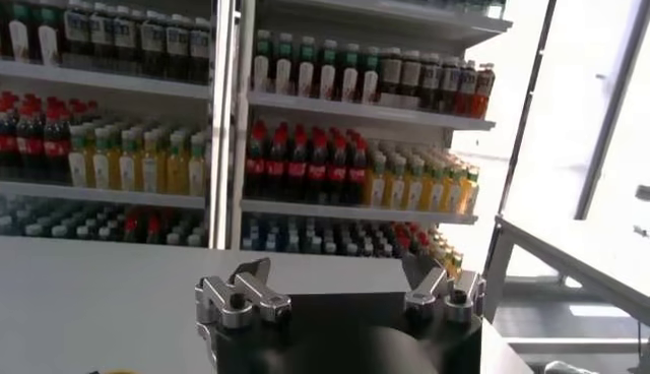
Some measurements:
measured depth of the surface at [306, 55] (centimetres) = 109.7
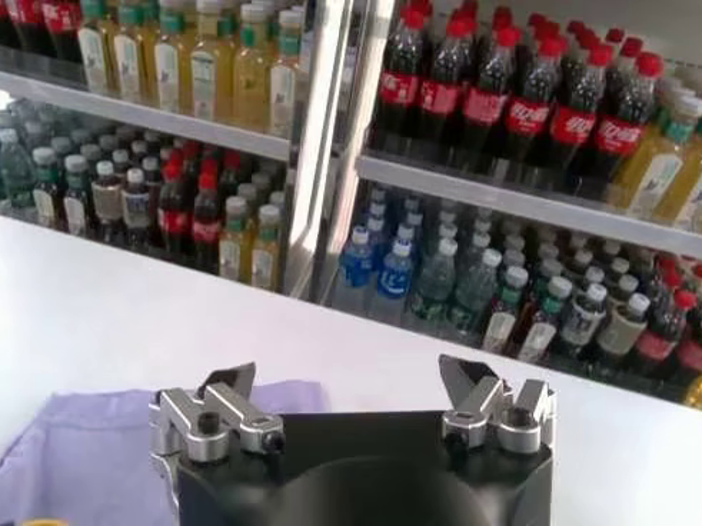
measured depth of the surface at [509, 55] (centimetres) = 73.1
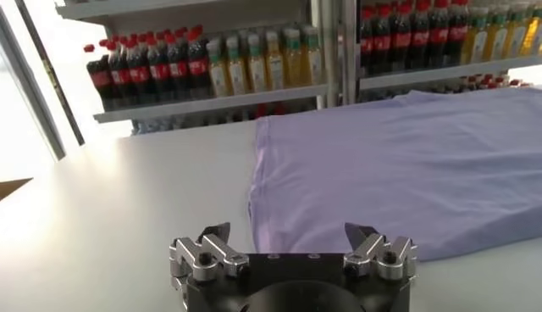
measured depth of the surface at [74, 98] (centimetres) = 156.3
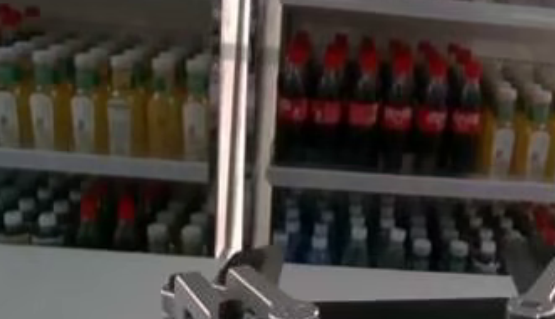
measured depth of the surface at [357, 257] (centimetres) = 116.2
